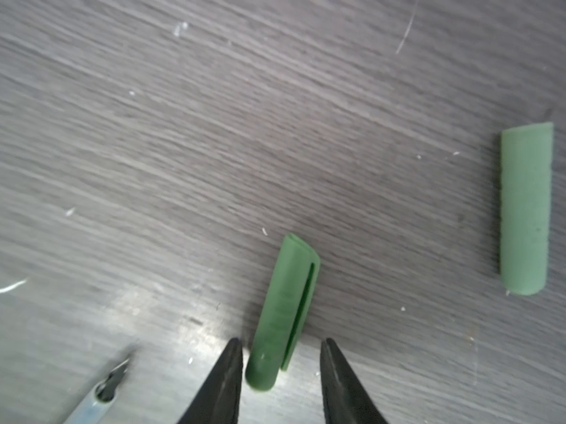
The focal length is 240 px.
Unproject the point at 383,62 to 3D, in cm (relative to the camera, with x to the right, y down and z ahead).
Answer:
(3.8, -5.2, 8.9)

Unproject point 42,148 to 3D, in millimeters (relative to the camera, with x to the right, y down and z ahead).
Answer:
(-93, -23, 92)

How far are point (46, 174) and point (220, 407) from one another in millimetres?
103

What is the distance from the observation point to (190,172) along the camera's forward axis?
9.3 cm

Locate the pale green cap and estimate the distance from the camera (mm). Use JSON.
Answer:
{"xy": [525, 209], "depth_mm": 86}

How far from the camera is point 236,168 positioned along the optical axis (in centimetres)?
9.3

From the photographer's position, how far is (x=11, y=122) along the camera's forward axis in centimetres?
9.1

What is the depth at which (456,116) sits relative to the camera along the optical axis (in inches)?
3.60

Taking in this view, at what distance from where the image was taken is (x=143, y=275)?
0.322 feet

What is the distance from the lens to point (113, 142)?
0.092 m

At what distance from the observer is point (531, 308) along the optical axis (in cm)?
10.1

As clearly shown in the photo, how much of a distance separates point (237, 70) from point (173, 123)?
0.031 m

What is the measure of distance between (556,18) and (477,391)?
14.3cm

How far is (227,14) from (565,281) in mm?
169

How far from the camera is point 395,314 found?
10.1 centimetres

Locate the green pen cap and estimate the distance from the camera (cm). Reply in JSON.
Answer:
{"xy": [284, 305], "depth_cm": 8.7}
